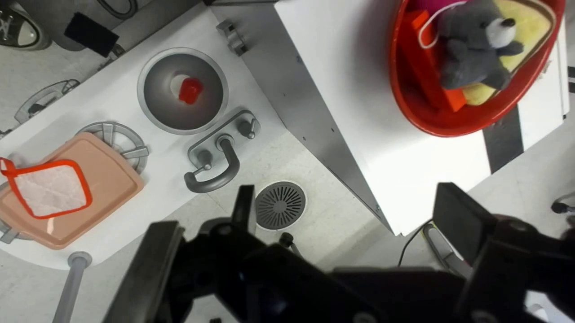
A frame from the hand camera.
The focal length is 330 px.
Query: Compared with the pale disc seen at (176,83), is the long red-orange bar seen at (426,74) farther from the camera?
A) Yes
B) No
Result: B
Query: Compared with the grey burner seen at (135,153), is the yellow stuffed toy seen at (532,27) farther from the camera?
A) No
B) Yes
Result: A
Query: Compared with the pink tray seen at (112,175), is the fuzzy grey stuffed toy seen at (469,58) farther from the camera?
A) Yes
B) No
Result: B
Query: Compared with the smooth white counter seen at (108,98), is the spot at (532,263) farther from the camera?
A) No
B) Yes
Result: A
